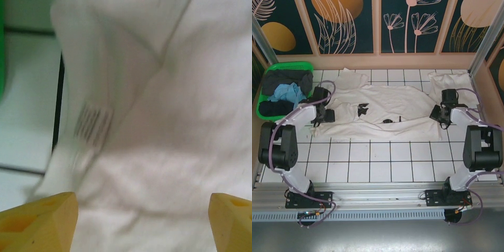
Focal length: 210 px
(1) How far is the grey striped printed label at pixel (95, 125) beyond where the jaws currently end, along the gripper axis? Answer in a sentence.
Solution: That'd be 6.2 centimetres.
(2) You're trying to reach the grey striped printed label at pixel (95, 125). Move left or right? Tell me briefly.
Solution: Left, I think.
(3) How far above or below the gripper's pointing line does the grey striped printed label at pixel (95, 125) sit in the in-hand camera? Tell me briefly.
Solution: Approximately 0.9 centimetres up.
